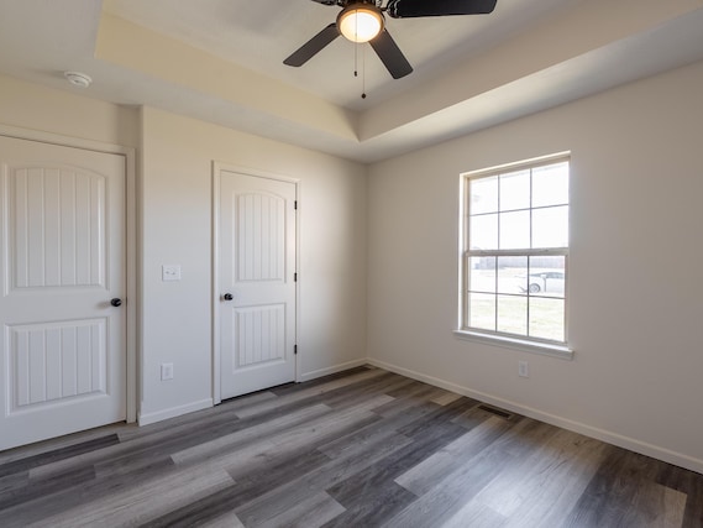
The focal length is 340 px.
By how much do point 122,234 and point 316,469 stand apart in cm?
219

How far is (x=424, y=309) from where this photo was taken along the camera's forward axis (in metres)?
3.58

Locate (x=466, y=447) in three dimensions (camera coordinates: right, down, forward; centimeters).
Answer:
(78, 124, 236)

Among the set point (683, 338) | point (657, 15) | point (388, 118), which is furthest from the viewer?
point (388, 118)

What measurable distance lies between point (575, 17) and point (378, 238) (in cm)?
252

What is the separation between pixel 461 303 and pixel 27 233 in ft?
11.2

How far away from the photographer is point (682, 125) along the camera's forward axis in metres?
2.16

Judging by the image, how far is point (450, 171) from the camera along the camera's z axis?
10.9 ft

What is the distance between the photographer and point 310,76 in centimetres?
274

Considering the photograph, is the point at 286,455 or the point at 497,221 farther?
the point at 497,221

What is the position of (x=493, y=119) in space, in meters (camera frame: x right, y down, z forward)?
(1.16, -1.19, 2.86)

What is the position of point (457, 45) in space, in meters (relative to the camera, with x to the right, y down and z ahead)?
(0.72, -1.49, 2.36)

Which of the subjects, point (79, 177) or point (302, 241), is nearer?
point (79, 177)

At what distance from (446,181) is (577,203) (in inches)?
44.6

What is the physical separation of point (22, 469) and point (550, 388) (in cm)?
357

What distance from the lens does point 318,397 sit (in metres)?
3.15

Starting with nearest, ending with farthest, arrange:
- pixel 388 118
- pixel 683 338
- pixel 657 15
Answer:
pixel 657 15 → pixel 683 338 → pixel 388 118

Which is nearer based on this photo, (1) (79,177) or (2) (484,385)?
(1) (79,177)

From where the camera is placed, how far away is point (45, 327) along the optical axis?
229cm

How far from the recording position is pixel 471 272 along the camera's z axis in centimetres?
329

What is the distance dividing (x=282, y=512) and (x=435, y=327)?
221cm

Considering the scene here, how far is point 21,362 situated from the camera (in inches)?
87.3

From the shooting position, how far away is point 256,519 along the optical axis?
1.66 meters
